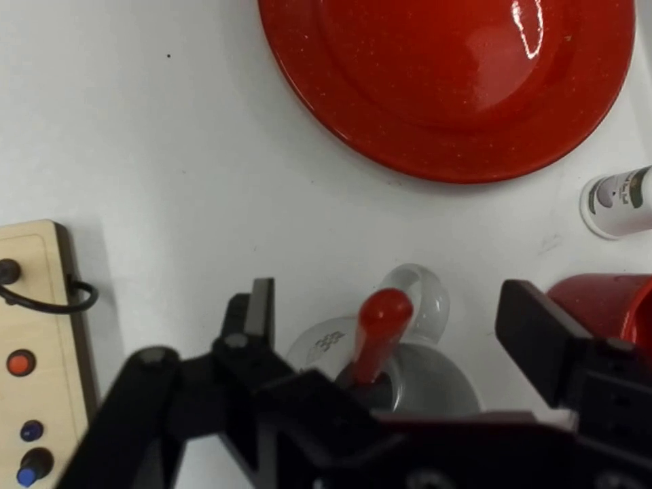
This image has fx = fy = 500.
Operator: Can you tell how far the point at x=627, y=412 is from the camera?
Robot: roughly 96mm
Operator: Estimate the distance between the camera and the spoon at x=382, y=329.
Robot: roughly 149mm
Operator: Which is nearest the camera out of the point at x=309, y=181 and the point at x=43, y=462?
Robot: the point at x=43, y=462
Operator: Is the point at x=226, y=66 nearer the camera than the point at x=166, y=401, or is it the reverse?
Robot: the point at x=166, y=401
Operator: Are the camera and the point at x=348, y=102 less than 570mm apart?
Robot: yep
Operator: Give me the range from the camera to the point at x=530, y=72.
Robot: roughly 355mm
Operator: I need the actual distance from the point at x=43, y=462 to the spoon at x=382, y=329, not the on-screen one.
Robot: roughly 206mm
